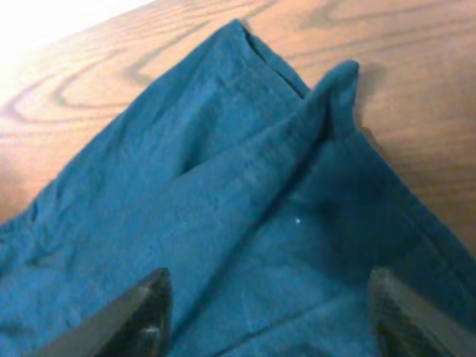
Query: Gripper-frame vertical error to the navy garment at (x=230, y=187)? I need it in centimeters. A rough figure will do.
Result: You'd move 3 centimeters down.
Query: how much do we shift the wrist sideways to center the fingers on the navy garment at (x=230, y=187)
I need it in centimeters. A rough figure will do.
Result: Something like 3 centimeters to the left.
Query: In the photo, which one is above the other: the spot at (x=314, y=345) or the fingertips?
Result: In the photo, the fingertips are above the spot at (x=314, y=345).
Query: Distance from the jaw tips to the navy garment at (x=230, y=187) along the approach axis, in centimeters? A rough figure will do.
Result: 13 centimeters more.
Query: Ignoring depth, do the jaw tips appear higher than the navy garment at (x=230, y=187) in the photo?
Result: No.
